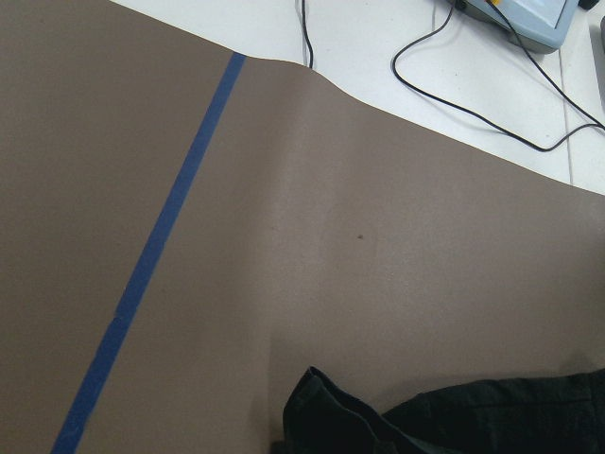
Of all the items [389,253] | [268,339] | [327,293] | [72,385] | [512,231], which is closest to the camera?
[72,385]

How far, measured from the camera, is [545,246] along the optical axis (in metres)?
0.340

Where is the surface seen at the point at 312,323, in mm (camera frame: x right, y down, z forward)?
(6, 56, 262)

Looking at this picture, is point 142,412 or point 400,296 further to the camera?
point 400,296

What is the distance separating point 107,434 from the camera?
0.210 metres

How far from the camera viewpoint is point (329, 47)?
519mm

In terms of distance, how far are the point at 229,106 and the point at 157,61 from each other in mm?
60

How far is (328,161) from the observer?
0.315 meters

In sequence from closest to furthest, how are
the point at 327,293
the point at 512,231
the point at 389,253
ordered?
the point at 327,293 < the point at 389,253 < the point at 512,231

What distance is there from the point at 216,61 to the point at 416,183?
0.173 metres

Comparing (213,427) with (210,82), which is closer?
(213,427)

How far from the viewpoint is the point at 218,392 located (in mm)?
232

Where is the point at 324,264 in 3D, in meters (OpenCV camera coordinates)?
(0.014, 0.022, 0.280)

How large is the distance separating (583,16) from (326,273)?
732mm

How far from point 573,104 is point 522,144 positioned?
138mm

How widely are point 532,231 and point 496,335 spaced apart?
0.098m

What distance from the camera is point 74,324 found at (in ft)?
0.741

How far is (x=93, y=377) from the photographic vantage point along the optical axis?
0.717 feet

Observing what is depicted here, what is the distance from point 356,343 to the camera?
264 millimetres

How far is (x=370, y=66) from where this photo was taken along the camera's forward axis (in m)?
0.525

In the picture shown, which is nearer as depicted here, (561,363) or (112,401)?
(112,401)

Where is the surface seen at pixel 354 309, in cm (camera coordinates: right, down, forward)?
(3.2, 5.0, 27.3)

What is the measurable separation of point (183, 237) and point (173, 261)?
0.053 feet
